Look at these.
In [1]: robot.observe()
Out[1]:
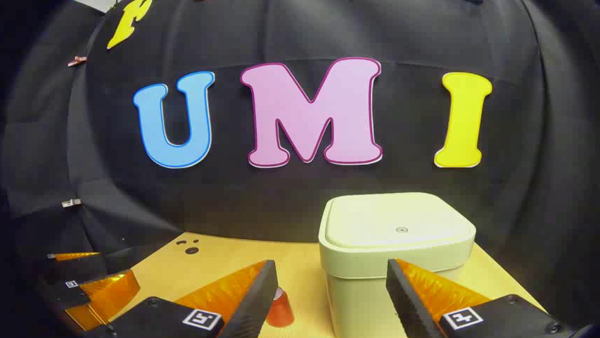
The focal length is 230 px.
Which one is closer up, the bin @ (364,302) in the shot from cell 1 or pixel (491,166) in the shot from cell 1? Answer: The bin @ (364,302) in the shot from cell 1
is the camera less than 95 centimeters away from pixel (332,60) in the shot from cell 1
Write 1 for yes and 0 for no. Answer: 1
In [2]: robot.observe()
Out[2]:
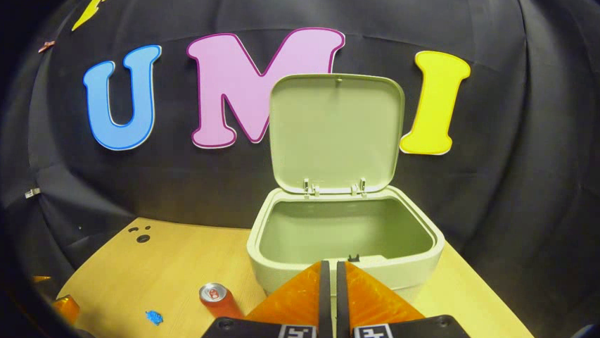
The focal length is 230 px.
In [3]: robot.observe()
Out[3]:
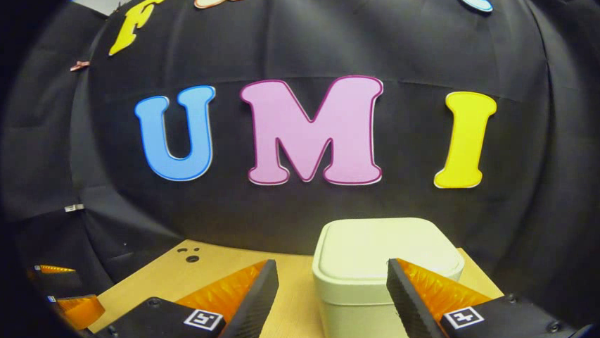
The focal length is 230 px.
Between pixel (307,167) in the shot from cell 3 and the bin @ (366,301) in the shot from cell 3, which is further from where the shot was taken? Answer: Pixel (307,167) in the shot from cell 3
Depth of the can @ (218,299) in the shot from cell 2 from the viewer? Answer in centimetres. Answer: 29.4 centimeters
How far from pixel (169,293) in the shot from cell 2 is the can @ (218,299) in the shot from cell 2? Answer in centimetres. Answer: 22.3 centimeters
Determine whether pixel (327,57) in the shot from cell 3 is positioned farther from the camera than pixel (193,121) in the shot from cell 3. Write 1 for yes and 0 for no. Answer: 0
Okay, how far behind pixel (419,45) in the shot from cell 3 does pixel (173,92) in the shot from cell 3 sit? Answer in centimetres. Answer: 13.6 centimeters
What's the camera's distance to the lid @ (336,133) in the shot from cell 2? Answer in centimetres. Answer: 30.7 centimeters
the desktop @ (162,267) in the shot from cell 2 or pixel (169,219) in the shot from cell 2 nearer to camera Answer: The desktop @ (162,267) in the shot from cell 2
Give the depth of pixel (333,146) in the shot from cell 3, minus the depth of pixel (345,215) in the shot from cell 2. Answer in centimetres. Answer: 18.2 centimeters
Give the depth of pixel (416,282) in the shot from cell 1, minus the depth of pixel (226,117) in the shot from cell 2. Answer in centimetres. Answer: -37.0 centimeters
